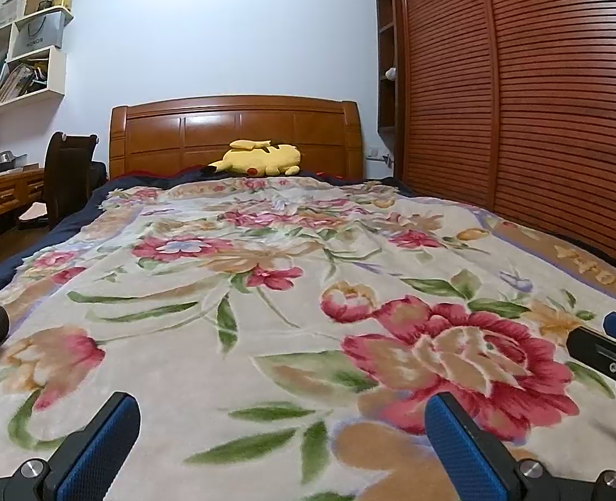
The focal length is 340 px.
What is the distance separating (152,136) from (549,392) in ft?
5.84

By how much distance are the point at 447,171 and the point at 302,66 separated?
1.01 m

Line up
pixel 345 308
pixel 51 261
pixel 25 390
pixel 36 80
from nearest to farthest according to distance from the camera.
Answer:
pixel 25 390, pixel 345 308, pixel 51 261, pixel 36 80

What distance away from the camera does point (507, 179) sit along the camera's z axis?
0.95 m

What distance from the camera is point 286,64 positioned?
1694 mm

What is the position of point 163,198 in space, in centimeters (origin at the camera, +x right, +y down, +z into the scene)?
(-54.0, -21.0, 121.2)

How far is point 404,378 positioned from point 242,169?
1.35 m

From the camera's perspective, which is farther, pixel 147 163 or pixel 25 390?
pixel 147 163

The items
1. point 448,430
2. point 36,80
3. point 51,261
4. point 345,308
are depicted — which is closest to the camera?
point 448,430

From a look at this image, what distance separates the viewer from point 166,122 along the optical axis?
1.55 metres

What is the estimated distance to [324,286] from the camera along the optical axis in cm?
46.0

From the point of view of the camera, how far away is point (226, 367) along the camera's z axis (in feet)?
0.89

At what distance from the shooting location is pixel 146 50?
1.48m

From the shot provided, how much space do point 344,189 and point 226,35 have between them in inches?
43.44

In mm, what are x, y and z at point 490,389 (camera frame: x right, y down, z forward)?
(164, 115, 254)

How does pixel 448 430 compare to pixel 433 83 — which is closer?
pixel 448 430

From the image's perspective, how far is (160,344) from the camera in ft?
0.97

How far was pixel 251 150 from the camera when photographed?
1544mm

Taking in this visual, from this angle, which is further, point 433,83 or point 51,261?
point 433,83

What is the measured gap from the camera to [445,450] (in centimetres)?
8.9

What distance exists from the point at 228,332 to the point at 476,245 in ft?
1.87

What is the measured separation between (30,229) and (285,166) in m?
1.13

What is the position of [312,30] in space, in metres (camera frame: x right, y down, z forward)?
(0.049, -1.262, 1.670)
